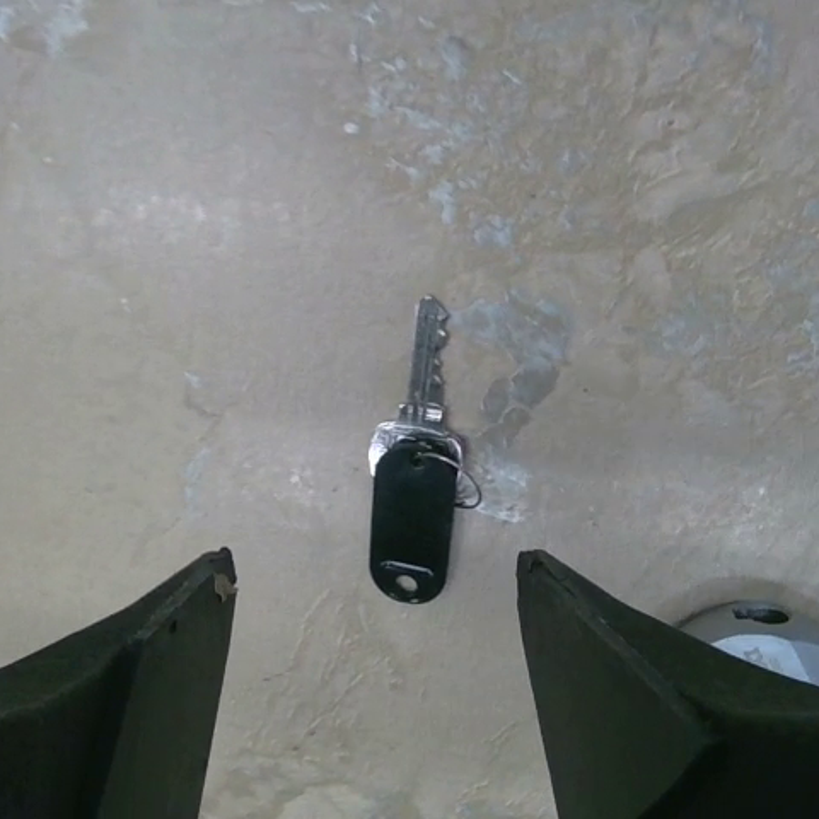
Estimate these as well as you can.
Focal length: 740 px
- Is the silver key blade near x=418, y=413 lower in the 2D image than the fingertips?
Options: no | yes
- no
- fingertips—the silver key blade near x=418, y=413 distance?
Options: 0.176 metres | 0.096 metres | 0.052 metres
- 0.052 metres
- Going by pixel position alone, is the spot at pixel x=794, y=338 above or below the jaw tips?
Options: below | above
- above
